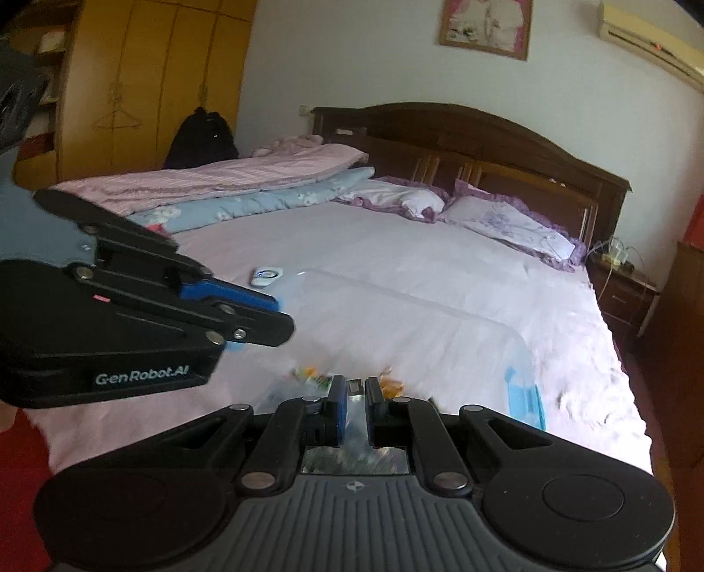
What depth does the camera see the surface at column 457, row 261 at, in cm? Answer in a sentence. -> From where the picture was taken, the surface at column 457, row 261 is about 101.4 centimeters away.
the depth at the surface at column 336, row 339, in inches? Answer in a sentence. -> The surface at column 336, row 339 lies at roughly 20.7 inches from the camera.
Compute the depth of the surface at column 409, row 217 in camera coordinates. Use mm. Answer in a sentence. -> Along the camera's viewing axis, the surface at column 409, row 217 is 1447 millimeters out.
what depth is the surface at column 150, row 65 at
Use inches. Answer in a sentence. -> The surface at column 150, row 65 lies at roughly 61.2 inches from the camera.
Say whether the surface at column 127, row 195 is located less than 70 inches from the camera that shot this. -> yes
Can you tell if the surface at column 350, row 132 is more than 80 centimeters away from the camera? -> yes
